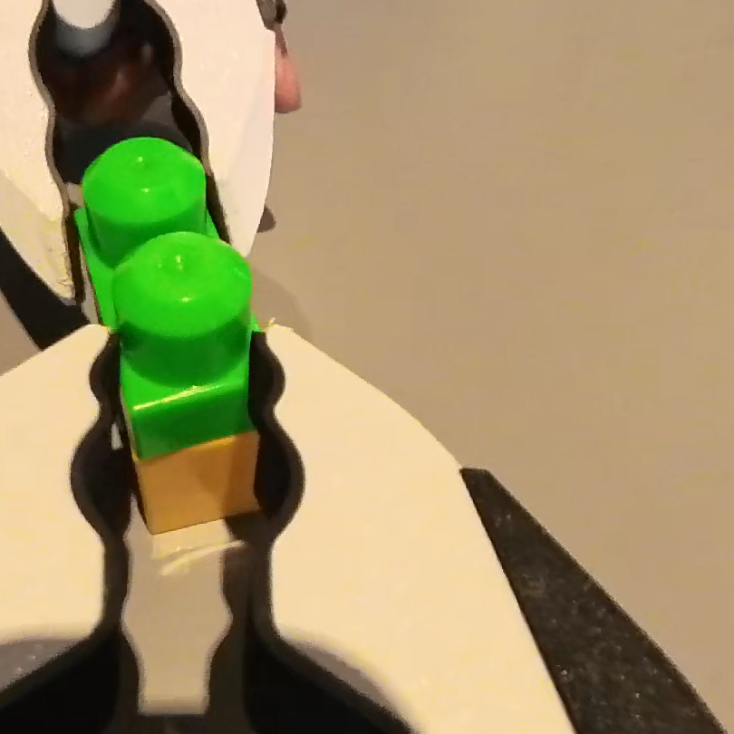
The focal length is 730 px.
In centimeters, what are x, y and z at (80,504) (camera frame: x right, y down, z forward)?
(-3.5, 1.7, 8.1)

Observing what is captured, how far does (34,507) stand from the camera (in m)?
0.08

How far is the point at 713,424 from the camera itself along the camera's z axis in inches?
8.94

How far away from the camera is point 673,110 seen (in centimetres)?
32.0

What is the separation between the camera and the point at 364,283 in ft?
0.80

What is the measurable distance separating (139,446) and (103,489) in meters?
0.05

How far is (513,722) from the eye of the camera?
0.222ft

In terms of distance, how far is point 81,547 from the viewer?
0.240 feet

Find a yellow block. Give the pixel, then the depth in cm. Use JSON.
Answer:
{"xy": [200, 487], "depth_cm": 16.5}

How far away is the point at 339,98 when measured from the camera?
30.5cm

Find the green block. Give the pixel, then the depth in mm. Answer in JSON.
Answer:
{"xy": [180, 312], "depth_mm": 127}

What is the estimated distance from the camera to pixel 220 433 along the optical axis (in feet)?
0.49

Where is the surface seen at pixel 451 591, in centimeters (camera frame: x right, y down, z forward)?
(0.7, 2.3, 7.9)
